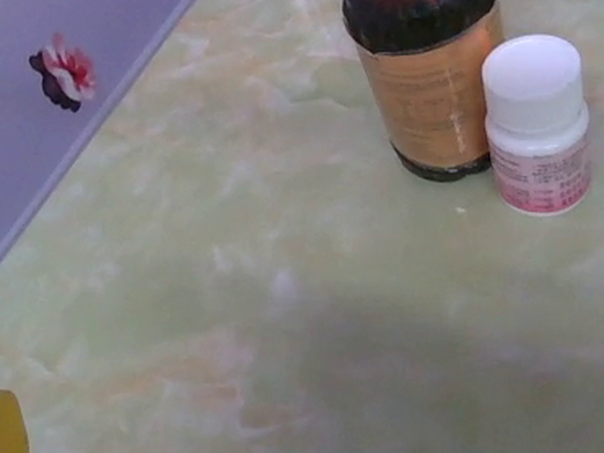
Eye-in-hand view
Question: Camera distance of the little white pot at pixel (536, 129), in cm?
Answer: 16.8

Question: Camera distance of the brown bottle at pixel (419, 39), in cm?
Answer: 16.7

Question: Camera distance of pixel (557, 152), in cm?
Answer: 17.2

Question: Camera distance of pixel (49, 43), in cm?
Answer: 35.6

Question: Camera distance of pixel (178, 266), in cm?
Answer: 23.5

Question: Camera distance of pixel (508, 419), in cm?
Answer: 16.4

